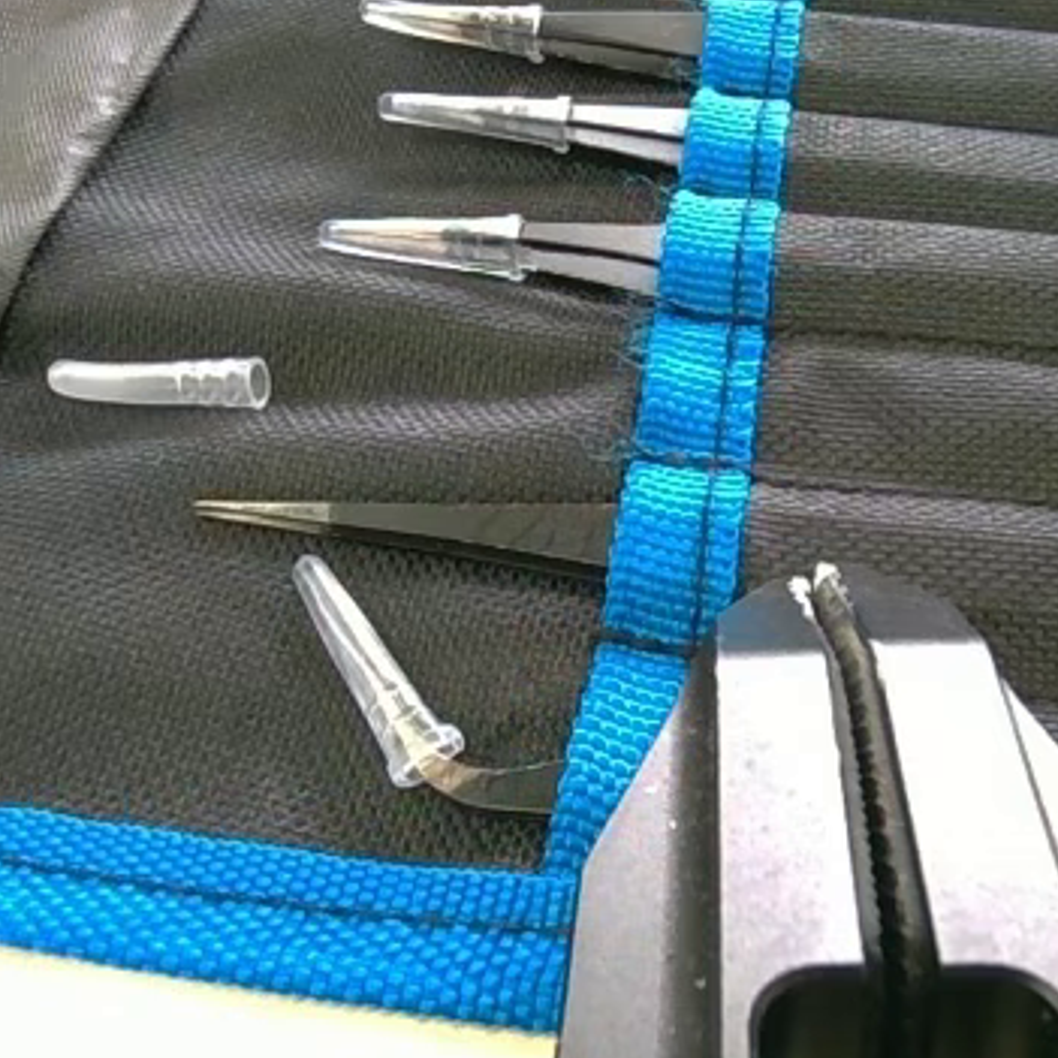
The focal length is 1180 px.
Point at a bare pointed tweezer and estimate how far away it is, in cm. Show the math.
Location: (646, 131)
Opposite edges: (380, 111), (684, 136)
Size in pixels = sqrt((684 - 380)^2 + (136 - 111)^2) = 305 px
Physical size: about 4.0 cm
Distance from the camera = focal length * physical size / size in pixels = 1180 * 4.0 / 305 = 15.5 cm
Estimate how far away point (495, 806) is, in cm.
10.2
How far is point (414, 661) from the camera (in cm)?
11.2
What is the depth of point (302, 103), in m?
0.155
